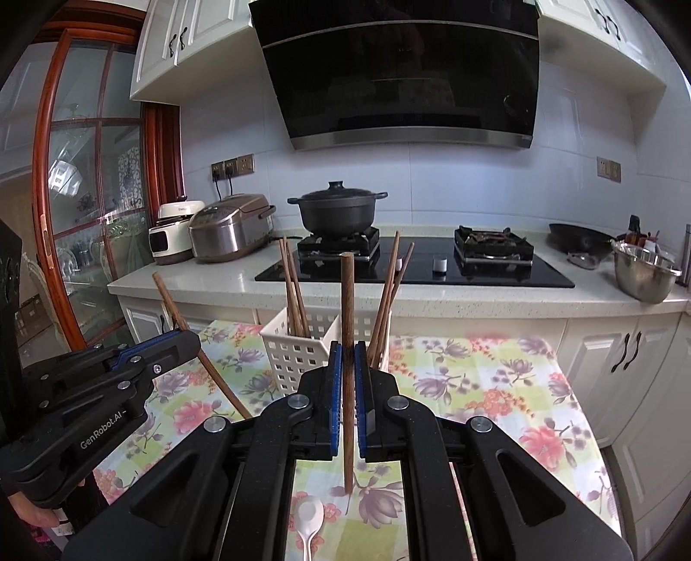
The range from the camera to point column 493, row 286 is 507 mm.
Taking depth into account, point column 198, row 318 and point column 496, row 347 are 763 mm apart.
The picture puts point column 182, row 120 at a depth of 1038 mm.
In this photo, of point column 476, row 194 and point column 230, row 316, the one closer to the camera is point column 230, row 316.
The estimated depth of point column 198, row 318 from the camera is 684 mm.
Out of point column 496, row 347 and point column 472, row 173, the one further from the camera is point column 472, row 173.
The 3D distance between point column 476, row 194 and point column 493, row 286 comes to 561 mm.
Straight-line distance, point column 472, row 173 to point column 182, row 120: 1467 mm.
